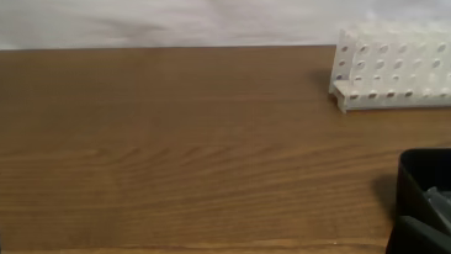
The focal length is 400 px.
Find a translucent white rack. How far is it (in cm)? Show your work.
Position in the image: (404, 65)
Edges: (418, 26), (421, 106)
Size in pixels = √((421 − 418)² + (106 − 26)²) = 80 px
Actual size ≈ 9.6 cm
Distance = focal length × actual size / size in pixels = 400 × 9.6 / 80 = 48.0 cm
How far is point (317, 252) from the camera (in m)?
0.301
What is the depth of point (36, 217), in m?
0.332
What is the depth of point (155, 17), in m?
0.614
